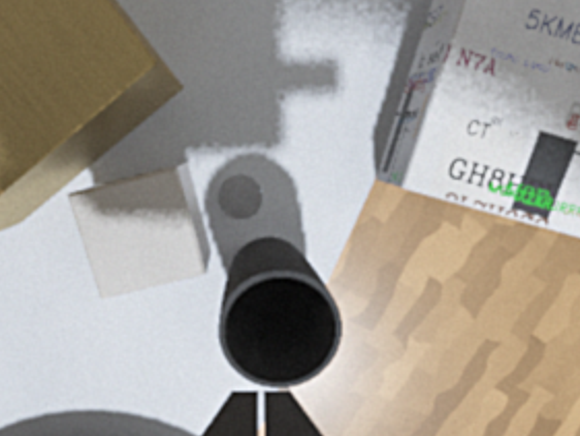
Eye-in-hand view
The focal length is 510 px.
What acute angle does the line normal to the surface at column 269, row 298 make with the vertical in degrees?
1
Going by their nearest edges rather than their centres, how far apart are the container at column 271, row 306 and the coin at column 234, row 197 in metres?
0.010
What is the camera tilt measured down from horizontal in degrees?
80
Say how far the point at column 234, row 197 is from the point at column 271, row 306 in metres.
0.052
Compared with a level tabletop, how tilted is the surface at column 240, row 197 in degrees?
0
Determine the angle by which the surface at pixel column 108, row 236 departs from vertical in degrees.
90
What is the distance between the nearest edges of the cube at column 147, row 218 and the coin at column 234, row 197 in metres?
0.009
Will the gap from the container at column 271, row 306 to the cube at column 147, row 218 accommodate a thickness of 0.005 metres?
yes
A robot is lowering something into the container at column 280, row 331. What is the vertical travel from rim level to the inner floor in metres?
0.066
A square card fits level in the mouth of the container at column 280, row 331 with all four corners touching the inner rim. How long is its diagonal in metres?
0.036
